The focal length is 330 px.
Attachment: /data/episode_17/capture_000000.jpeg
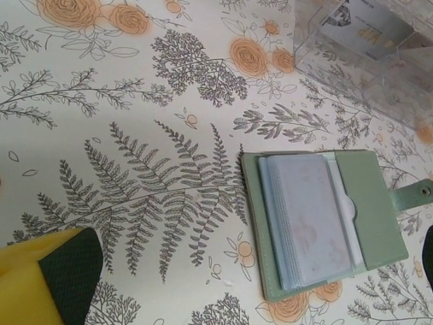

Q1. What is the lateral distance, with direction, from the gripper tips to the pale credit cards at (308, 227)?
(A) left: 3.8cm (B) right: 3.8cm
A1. (B) right: 3.8cm

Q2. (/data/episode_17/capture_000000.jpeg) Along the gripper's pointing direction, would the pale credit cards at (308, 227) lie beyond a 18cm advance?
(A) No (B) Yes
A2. (A) No

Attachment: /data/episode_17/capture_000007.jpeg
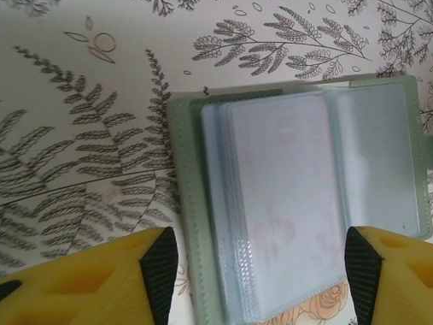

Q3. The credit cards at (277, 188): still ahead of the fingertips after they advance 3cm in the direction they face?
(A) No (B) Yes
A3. (B) Yes

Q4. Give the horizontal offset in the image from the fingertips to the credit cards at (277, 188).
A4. Right: 0.8cm.

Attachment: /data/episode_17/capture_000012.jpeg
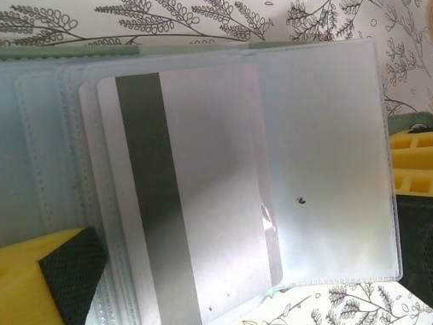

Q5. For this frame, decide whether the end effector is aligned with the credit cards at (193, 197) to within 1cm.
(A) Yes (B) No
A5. (B) No

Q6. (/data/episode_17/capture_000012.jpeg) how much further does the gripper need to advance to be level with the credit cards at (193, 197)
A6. 1.6cm.

